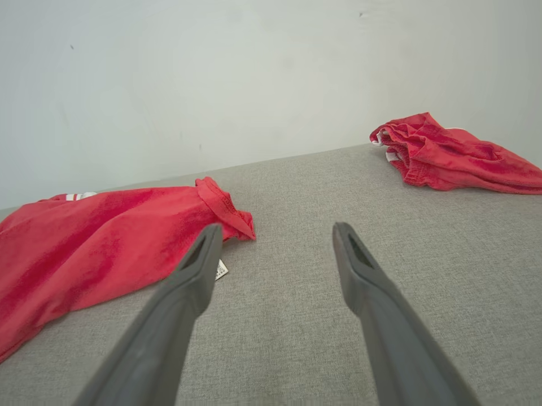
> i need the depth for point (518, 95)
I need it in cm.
58 cm
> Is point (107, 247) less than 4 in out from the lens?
No
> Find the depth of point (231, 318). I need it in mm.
205 mm
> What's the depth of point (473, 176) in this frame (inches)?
11 in
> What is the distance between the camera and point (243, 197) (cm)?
35 cm
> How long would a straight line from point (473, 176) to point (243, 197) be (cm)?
26 cm
